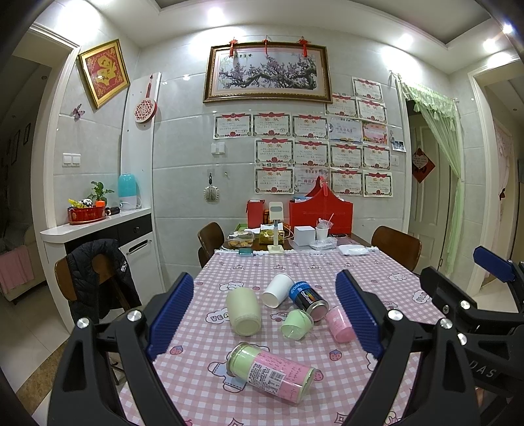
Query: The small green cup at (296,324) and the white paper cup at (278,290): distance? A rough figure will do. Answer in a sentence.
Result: From the small green cup at (296,324) to the white paper cup at (278,290) it is 15 centimeters.
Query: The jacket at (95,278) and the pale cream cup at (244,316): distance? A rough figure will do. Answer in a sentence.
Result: From the jacket at (95,278) to the pale cream cup at (244,316) it is 78 centimeters.
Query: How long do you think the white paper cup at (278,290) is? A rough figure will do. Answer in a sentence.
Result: The estimated length of the white paper cup at (278,290) is 11 centimeters.
